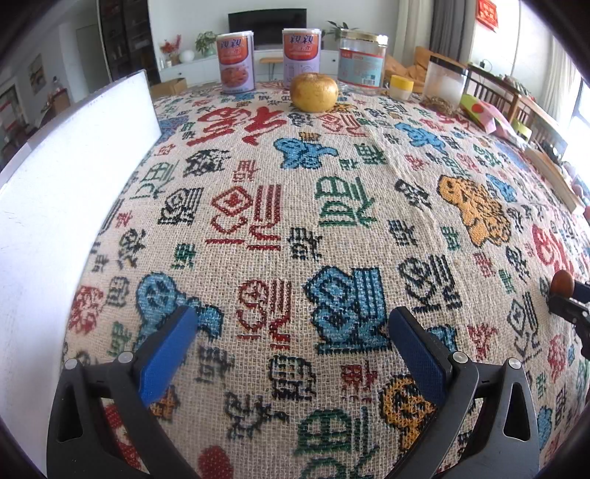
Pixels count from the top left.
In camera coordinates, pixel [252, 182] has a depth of one hundred seventy-five millimetres.
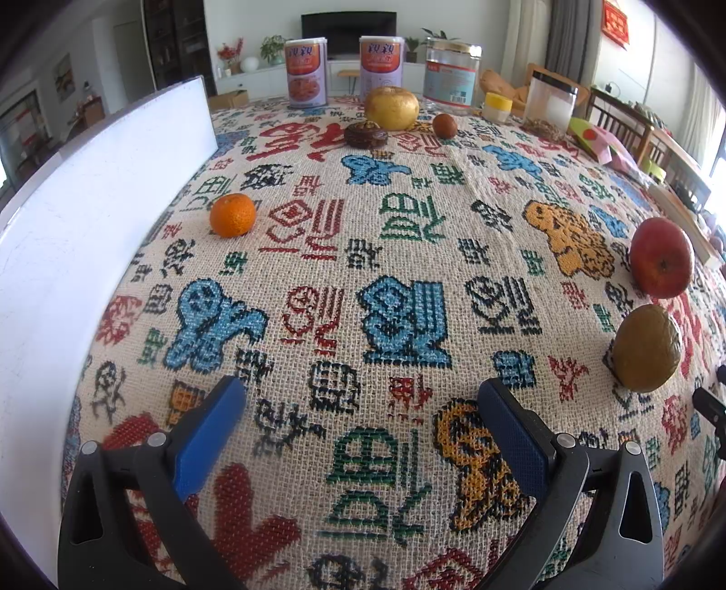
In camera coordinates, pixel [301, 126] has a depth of three hundred one millimetres.
